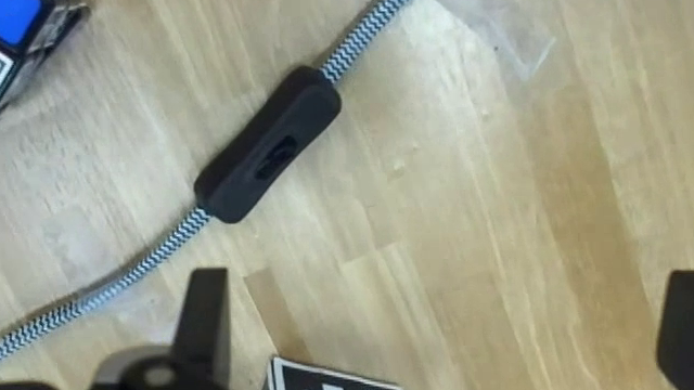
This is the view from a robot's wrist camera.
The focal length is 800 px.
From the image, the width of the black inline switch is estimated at 1.9 centimeters.
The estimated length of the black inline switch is 5.7 centimeters.
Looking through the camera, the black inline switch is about 25.6 centimeters away.
